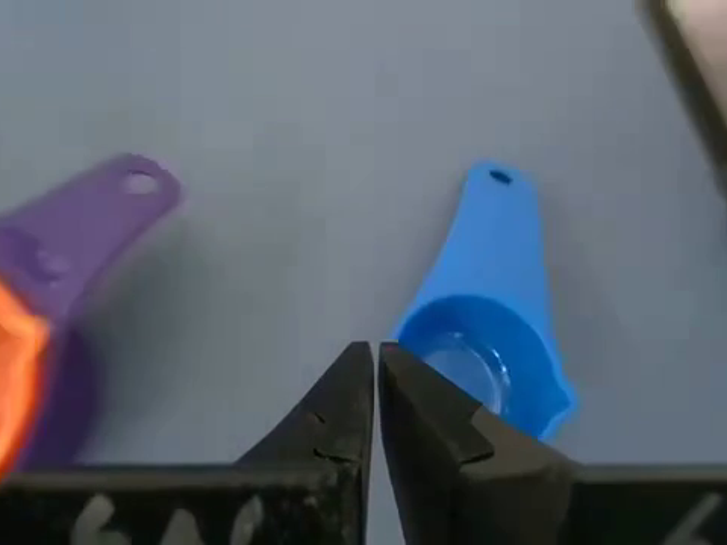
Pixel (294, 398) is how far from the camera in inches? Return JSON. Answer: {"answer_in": 6.7}
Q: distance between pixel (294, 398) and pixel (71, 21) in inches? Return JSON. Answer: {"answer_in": 7.7}
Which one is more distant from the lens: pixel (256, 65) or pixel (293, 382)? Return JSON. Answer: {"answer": "pixel (256, 65)"}
